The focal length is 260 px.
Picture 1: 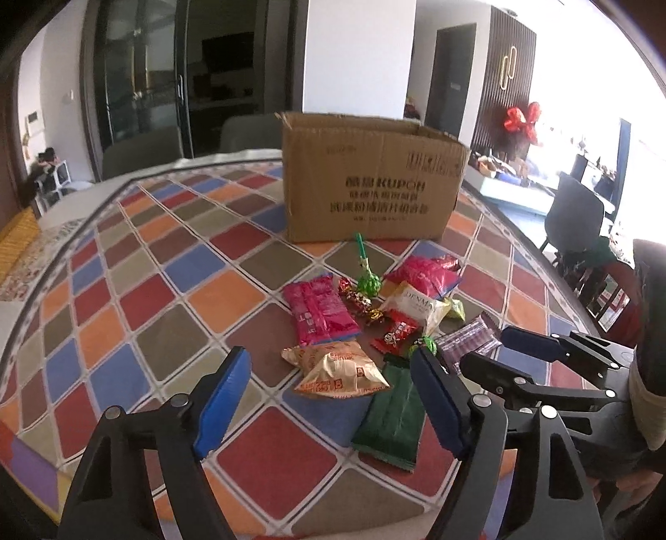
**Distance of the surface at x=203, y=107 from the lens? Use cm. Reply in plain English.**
The camera depth at the surface at x=203, y=107 is 241.7 centimetres.

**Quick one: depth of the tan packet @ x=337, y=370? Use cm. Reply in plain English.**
In this image, the depth of the tan packet @ x=337, y=370 is roughly 16.2 centimetres.

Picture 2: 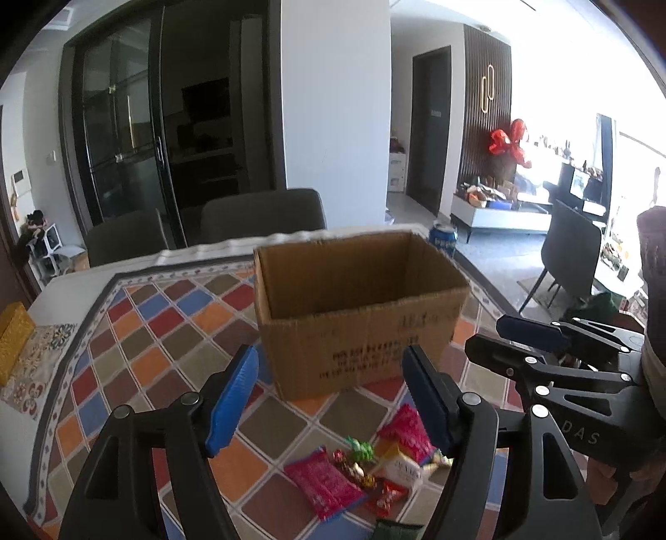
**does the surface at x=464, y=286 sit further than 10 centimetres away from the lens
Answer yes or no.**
yes

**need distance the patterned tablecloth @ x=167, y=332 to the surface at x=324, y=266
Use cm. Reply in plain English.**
Measured point to point, the patterned tablecloth @ x=167, y=332 and the surface at x=324, y=266 are 31.7 centimetres apart.

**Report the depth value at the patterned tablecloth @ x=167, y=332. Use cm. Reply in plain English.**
The patterned tablecloth @ x=167, y=332 is at a depth of 39.8 centimetres.

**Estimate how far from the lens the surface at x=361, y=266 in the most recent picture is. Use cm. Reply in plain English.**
The camera depth at the surface at x=361, y=266 in the most recent picture is 37.7 centimetres.

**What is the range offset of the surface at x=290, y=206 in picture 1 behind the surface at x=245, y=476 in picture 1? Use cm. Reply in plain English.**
Compared with the surface at x=245, y=476 in picture 1, the surface at x=290, y=206 in picture 1 is farther from the lens by 14.9 centimetres.

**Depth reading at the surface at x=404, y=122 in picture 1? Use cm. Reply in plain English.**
The range from the camera to the surface at x=404, y=122 in picture 1 is 35.1 centimetres.

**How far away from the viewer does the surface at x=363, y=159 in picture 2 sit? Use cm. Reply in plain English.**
The range from the camera to the surface at x=363, y=159 in picture 2 is 133.0 centimetres.

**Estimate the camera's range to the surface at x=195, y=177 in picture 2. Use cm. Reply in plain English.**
In camera coordinates, the surface at x=195, y=177 in picture 2 has a depth of 280.6 centimetres.

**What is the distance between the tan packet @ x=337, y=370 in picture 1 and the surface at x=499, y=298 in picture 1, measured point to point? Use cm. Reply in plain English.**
Straight-line distance, the tan packet @ x=337, y=370 in picture 1 to the surface at x=499, y=298 in picture 1: 24.7 centimetres.

